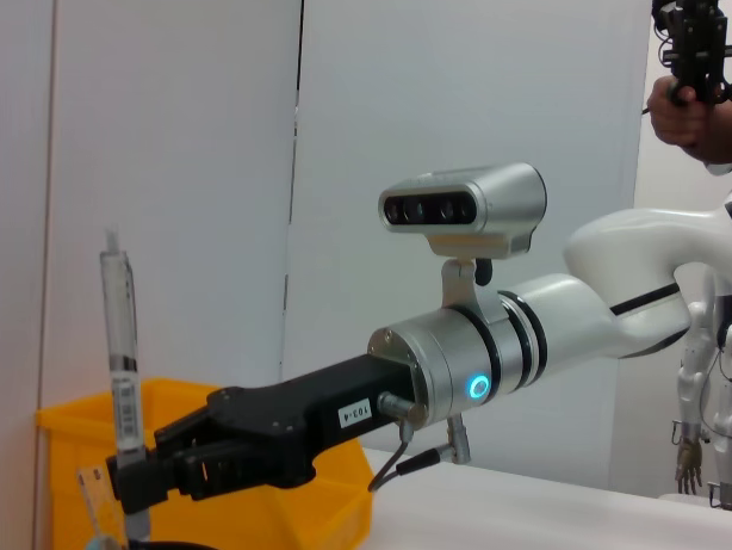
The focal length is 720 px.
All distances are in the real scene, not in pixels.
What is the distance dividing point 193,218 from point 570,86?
0.448 meters

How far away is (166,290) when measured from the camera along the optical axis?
666 millimetres

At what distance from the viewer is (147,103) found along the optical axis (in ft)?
1.999

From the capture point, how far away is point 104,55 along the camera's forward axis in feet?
1.818

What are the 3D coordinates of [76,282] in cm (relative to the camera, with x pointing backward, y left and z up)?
(-54.7, 21.7, -0.5)

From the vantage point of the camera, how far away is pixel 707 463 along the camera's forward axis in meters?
2.265

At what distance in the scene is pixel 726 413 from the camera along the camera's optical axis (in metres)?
1.771

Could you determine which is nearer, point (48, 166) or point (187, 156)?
point (48, 166)

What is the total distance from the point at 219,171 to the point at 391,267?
264 millimetres

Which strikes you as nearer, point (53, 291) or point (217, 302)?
point (53, 291)

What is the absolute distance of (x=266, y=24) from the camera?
80.1 centimetres

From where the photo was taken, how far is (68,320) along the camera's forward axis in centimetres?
54.3

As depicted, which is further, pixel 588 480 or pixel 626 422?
pixel 626 422

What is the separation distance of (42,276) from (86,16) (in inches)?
7.57

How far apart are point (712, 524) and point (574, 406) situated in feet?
0.628

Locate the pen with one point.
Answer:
[121, 346]

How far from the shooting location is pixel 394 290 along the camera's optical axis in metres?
0.902

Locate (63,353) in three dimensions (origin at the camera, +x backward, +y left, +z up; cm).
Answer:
(-54.2, 22.4, -5.9)
